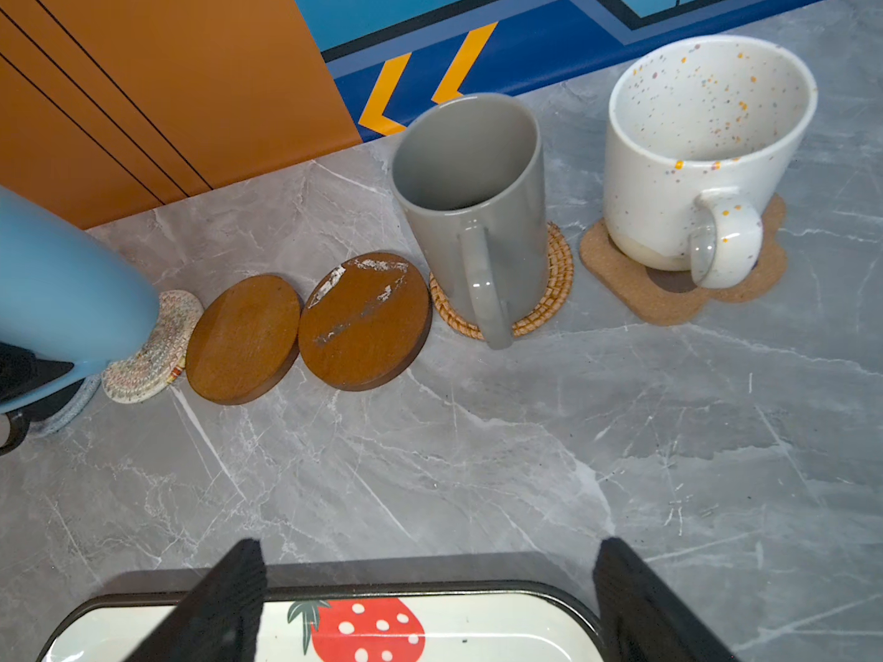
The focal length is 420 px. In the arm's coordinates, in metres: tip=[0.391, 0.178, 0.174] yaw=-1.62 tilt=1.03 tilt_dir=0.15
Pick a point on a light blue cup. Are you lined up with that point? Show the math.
Light blue cup: pixel (14, 277)
Spot straight below the gripper: (521, 573)
Offset right in the image ~ -0.235 m
Offset up in the image ~ 0.129 m
Image right, in the arm's axes = (cos(yaw), sin(yaw)) = (cos(-1.62), sin(-1.62)) = (-0.049, -0.999)
Image up, in the arm's axes = (-sin(yaw), cos(yaw)) = (0.999, -0.049)
Move = offset right * image right + offset up * image up = -0.235 * (-0.049, -0.999) + 0.129 * (0.999, -0.049) = (0.140, 0.228) m
Target = tip + move = (0.391, 0.178) + (0.140, 0.228) = (0.531, 0.406) m
Length of the move = sqrt(0.140**2 + 0.228**2) = 0.268 m
Lined up (within 0.02 m)? 0.268 >= 0.02, so no
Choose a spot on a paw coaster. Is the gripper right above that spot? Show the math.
Paw coaster: pixel (679, 289)
Spot straight below the gripper: (521, 573)
Offset right in the image ~ 0.117 m
Offset up in the image ~ 0.147 m
Image right, in the arm's axes = (cos(yaw), sin(yaw)) = (cos(-1.62), sin(-1.62)) = (-0.049, -0.999)
Image up, in the arm's axes = (-sin(yaw), cos(yaw)) = (0.999, -0.049)
Move = offset right * image right + offset up * image up = 0.117 * (-0.049, -0.999) + 0.147 * (0.999, -0.049) = (0.141, -0.124) m
Target = tip + move = (0.391, 0.178) + (0.141, -0.124) = (0.532, 0.054) m
Length of the move = sqrt(0.141**2 + (-0.124)**2) = 0.188 m
Lined up (within 0.02 m)? 0.188 >= 0.02, so no
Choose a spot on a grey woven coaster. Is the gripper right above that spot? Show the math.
Grey woven coaster: pixel (74, 410)
Spot straight below the gripper: (521, 573)
Offset right in the image ~ -0.385 m
Offset up in the image ~ 0.123 m
Image right, in the arm's axes = (cos(yaw), sin(yaw)) = (cos(-1.62), sin(-1.62)) = (-0.049, -0.999)
Image up, in the arm's axes = (-sin(yaw), cos(yaw)) = (0.999, -0.049)
Move = offset right * image right + offset up * image up = -0.385 * (-0.049, -0.999) + 0.123 * (0.999, -0.049) = (0.142, 0.379) m
Target = tip + move = (0.391, 0.178) + (0.142, 0.379) = (0.533, 0.557) m
Length of the move = sqrt(0.142**2 + 0.379**2) = 0.405 m
Lined up (within 0.02 m)? 0.405 >= 0.02, so no
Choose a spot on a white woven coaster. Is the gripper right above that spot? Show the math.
White woven coaster: pixel (156, 354)
Spot straight below the gripper: (521, 573)
Offset right in the image ~ -0.305 m
Offset up in the image ~ 0.163 m
Image right, in the arm's axes = (cos(yaw), sin(yaw)) = (cos(-1.62), sin(-1.62)) = (-0.049, -0.999)
Image up, in the arm's axes = (-sin(yaw), cos(yaw)) = (0.999, -0.049)
Move = offset right * image right + offset up * image up = -0.305 * (-0.049, -0.999) + 0.163 * (0.999, -0.049) = (0.178, 0.297) m
Target = tip + move = (0.391, 0.178) + (0.178, 0.297) = (0.569, 0.475) m
Length of the move = sqrt(0.178**2 + 0.297**2) = 0.346 m
Lined up (within 0.02 m)? 0.346 >= 0.02, so no
